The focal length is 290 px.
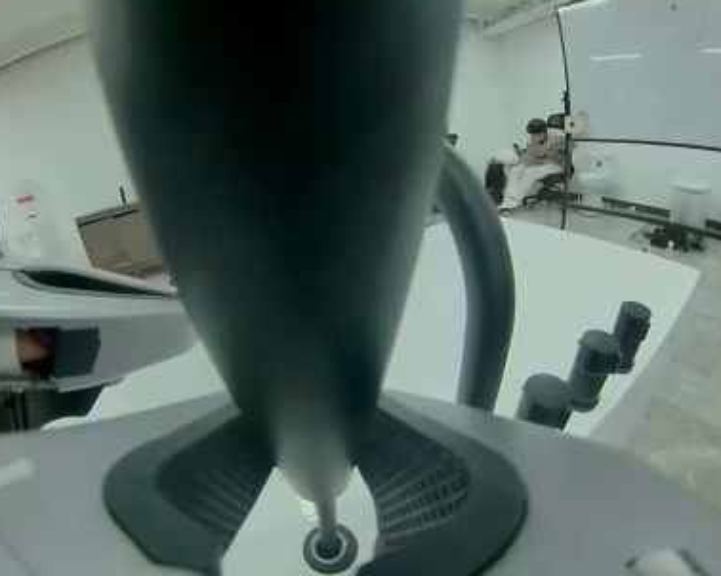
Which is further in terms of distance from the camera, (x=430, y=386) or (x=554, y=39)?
(x=554, y=39)

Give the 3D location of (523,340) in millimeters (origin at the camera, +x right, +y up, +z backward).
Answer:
(512, -172, -864)

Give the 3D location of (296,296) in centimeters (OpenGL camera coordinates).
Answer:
(-1.3, -0.2, -5.7)

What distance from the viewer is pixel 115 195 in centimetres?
217.8

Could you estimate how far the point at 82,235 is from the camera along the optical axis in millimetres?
1784

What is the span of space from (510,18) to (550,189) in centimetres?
224.7

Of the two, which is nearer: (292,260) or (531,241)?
(292,260)

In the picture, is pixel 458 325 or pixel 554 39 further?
pixel 554 39

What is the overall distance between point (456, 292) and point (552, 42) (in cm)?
394.7

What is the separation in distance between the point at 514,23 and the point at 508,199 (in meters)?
2.38

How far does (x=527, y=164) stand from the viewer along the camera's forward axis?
274.1cm

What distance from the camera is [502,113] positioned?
139.52 inches

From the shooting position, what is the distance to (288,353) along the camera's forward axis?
62 millimetres

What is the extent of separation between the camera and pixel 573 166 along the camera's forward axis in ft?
9.10

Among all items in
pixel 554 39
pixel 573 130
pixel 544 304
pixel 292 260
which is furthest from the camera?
pixel 554 39

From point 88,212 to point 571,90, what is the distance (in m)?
4.24

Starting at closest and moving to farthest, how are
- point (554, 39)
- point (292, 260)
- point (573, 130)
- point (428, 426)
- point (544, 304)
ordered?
point (292, 260), point (428, 426), point (544, 304), point (573, 130), point (554, 39)

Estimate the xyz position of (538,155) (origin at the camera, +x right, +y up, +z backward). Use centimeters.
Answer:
(202.3, 139.6, -277.0)

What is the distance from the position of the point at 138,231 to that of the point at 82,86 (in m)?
1.76

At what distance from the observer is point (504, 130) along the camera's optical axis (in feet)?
11.99

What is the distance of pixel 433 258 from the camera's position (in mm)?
923

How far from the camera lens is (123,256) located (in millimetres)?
2020

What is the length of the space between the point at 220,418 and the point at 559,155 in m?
3.71
